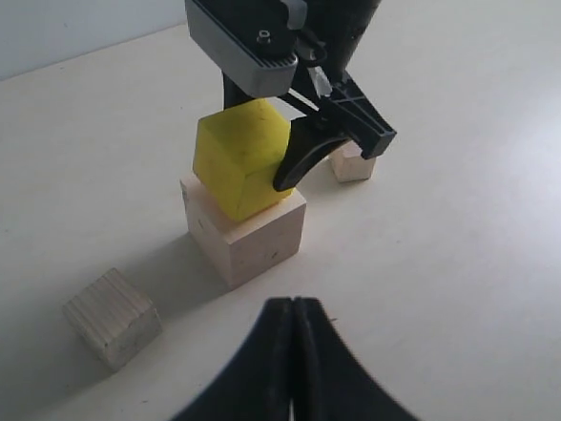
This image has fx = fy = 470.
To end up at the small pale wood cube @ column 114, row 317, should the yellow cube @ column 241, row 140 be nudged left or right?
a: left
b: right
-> a
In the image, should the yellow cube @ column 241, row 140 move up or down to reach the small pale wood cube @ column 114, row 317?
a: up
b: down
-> b
